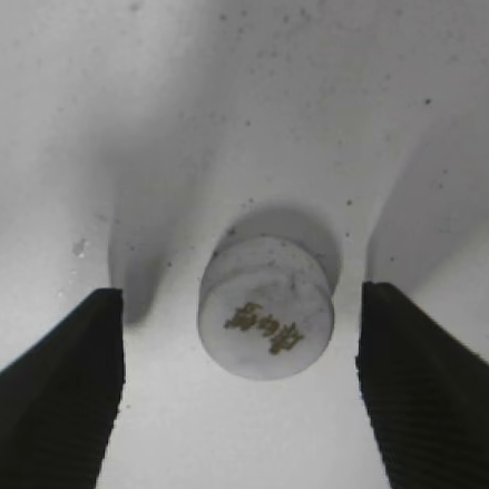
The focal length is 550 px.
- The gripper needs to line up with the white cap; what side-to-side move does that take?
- Right by 4 mm.
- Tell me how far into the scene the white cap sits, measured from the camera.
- 109 mm.
